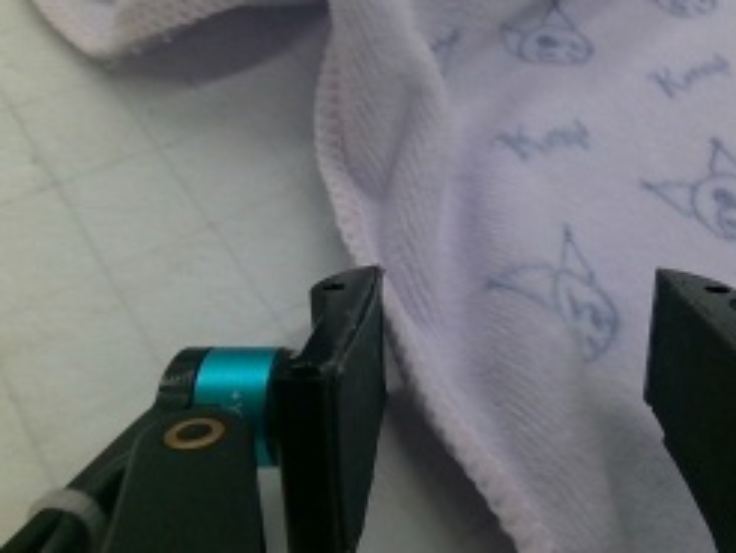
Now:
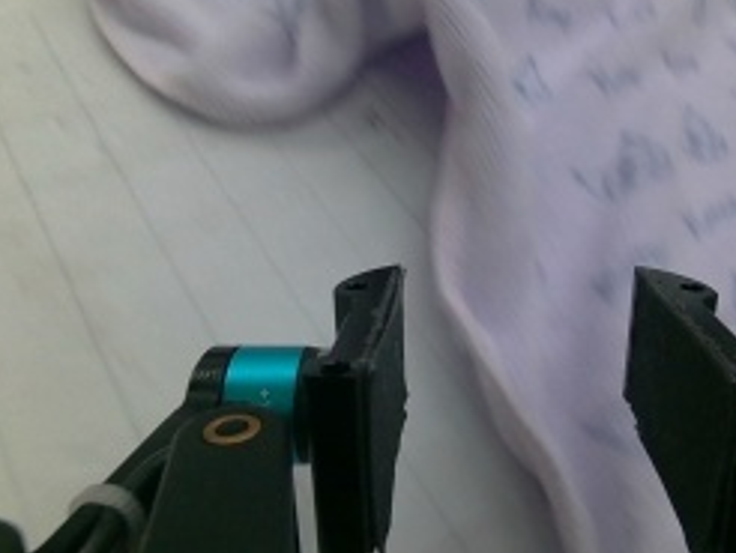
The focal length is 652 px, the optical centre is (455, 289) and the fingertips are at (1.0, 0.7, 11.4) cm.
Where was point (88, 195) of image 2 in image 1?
[17, 227]
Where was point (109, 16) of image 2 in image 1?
out of view
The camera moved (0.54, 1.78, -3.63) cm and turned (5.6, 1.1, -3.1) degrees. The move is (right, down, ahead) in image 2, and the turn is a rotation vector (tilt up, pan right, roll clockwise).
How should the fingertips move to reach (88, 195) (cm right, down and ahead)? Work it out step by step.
Match in image 1: (17, 227)
Lens distortion: small
Corrected for the turn = (17, 227) rotated by (-5.6, -1.1, 3.1) degrees = (4, 266)
Parallax in x = 4 - 88 = -84 px
Pixels from centre = 4 - 455 = -451 px
Depth = (focal length × move right - pixels from centre × move ahead) / parallax = (652 × 0.54 - (-451) × (-3.63)) / (-84) = (352.08 - 1637.13) / (-84) = -1285.05 / (-84) = 15.3 cm
Right of the camera = (x - centre x) × depth / focal length = (88 - 455) × 15.3 / 652 = -8.6 cm
Down from the camera = (y - centre y) × depth / focal length = (195 - 289) × 15.3 / 652 = -2.2 cm
From the fingertips = (right, down, depth) - fingertips = (-8.6, -2.2, 15.3) - (1.0, 0.7, 11.4) = (-9.6, -2.9, 3.9) cm
Would the fingertips close on that exact spot? no
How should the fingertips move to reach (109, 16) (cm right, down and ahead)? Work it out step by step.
Match in image 1: out of view, so can't triangulate
Depth ≈ 19.8 cm
Right of the camera = (x - centre x) × depth / focal length = (109 - 455) × 19.8 / 652 = -10.5 cm
Down from the camera = (y - centre y) × depth / focal length = (16 - 289) × 19.8 / 652 = -8.3 cm
From the fingertips = (right, down, depth) - fingertips = (-10.5, -8.3, 19.8) - (1.0, 0.7, 11.4) = (-11.5, -9.0, 8.4) cm
Would the fingertips close on that exact spot? no
